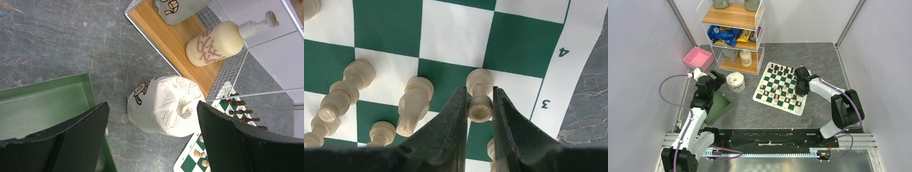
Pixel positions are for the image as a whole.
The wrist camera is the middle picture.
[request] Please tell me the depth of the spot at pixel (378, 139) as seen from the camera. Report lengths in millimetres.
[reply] 188 mm
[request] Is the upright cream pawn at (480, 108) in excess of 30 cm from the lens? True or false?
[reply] false
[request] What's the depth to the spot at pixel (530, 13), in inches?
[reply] 5.7 in
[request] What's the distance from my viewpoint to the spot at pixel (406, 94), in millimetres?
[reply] 162 mm
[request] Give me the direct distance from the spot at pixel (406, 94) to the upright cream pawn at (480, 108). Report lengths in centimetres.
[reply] 4.4 cm
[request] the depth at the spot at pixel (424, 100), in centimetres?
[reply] 16.3 cm
